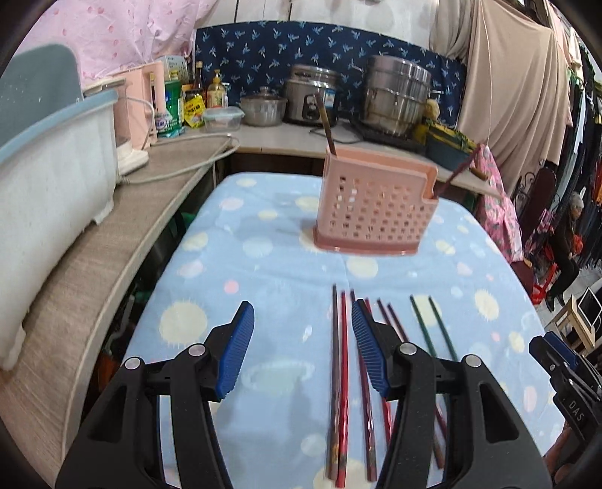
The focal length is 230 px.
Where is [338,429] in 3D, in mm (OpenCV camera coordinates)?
(34, 174, 162)

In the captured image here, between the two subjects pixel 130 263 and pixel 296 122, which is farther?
pixel 296 122

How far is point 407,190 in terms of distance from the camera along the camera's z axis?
0.291 metres

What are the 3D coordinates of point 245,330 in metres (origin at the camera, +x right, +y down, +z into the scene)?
(-0.027, 0.042, 0.103)

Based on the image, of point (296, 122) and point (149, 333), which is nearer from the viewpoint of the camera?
point (149, 333)

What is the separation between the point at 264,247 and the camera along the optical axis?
0.346 meters

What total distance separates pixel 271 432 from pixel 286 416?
0.023 m

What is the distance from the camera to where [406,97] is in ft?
2.162

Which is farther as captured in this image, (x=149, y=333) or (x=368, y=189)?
(x=368, y=189)

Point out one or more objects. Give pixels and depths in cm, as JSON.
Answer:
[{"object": "chopsticks", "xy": [344, 362], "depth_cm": 22.1}]

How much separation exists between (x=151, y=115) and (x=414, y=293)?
72.1 centimetres

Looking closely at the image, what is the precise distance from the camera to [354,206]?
12.08 inches

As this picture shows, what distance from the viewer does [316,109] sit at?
0.789 metres

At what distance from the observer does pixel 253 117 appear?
2.495ft

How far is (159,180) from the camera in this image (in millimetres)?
355

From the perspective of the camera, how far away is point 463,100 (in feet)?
2.688

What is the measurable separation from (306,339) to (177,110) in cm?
78.0

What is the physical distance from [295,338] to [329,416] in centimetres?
9.6
